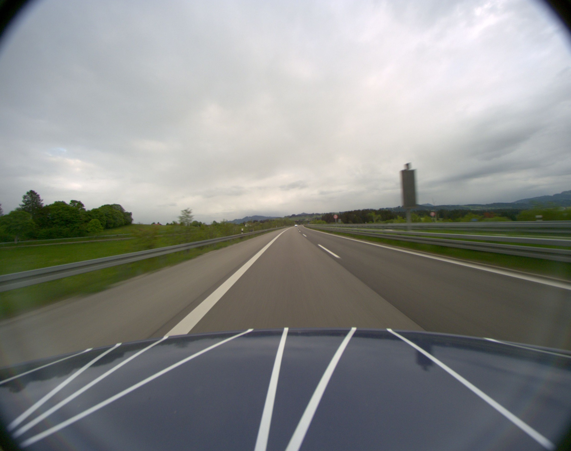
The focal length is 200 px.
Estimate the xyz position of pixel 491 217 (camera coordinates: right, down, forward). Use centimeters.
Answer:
(3420, -178, 3345)

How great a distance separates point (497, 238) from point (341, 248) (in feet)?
23.4

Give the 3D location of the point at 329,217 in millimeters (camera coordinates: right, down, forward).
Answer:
(8075, -1971, 38186)

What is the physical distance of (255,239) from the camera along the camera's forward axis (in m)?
24.0

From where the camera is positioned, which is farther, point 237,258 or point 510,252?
point 237,258

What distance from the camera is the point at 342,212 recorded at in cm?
3771

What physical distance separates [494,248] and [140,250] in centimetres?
2284

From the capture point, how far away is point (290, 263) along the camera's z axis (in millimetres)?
8776

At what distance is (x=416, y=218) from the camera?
5225 centimetres

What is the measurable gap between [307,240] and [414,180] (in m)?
10.8

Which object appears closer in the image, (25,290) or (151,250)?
(25,290)

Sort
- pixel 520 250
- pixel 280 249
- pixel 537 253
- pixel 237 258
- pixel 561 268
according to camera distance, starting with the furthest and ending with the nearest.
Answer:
pixel 280 249 > pixel 237 258 > pixel 520 250 > pixel 537 253 > pixel 561 268

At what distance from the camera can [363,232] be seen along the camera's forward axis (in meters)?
18.6

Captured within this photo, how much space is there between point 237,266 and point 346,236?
56.8ft

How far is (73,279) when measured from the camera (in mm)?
4943

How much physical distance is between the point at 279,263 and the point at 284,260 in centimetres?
74

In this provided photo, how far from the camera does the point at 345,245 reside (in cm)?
1517

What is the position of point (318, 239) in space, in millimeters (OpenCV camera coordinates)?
(3459, 1244, 21972)

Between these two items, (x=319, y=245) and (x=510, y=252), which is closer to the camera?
(x=510, y=252)

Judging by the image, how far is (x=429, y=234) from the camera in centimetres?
1204

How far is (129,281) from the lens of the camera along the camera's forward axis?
6450 mm

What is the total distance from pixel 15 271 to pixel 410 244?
413 ft

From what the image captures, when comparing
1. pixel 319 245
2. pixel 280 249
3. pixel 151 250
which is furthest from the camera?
pixel 151 250
